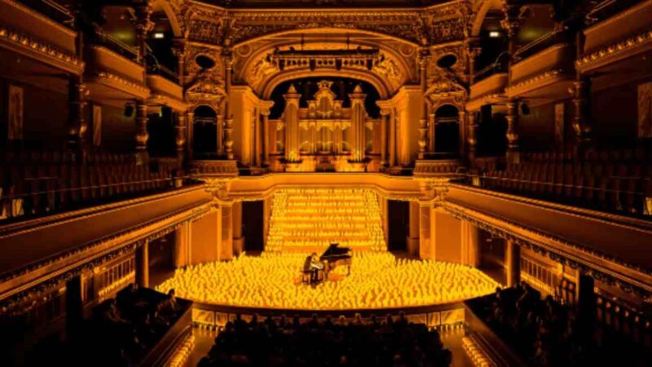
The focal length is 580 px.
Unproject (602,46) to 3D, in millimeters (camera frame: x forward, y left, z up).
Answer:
(9031, -4307, 2138)

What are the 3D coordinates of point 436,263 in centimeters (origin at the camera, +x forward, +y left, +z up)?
(1664, -317, -230)

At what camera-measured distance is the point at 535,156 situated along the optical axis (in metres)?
11.3

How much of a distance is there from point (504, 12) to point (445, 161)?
542 cm

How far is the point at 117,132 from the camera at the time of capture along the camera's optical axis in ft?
51.5

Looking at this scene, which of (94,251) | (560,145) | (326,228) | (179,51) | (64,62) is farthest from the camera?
(326,228)

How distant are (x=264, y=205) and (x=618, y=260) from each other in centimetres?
1658

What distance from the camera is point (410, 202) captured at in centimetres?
2056

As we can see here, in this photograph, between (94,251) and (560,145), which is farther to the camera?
(560,145)

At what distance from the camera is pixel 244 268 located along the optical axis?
1591 cm

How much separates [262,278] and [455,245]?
20.9ft

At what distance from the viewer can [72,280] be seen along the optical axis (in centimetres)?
947

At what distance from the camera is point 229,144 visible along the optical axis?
60.3 ft

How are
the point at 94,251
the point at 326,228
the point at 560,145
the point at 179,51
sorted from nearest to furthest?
the point at 94,251 < the point at 560,145 < the point at 179,51 < the point at 326,228

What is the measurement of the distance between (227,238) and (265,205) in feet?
10.6

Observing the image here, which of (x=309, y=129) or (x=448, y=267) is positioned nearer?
(x=448, y=267)

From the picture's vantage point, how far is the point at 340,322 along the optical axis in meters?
11.4

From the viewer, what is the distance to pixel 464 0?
17047 millimetres

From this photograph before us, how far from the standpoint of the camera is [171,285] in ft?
45.3

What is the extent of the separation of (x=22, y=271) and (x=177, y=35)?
1290cm

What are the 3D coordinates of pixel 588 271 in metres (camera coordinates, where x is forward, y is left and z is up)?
(6.73, -3.05, -1.03)

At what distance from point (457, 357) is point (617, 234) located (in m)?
4.81
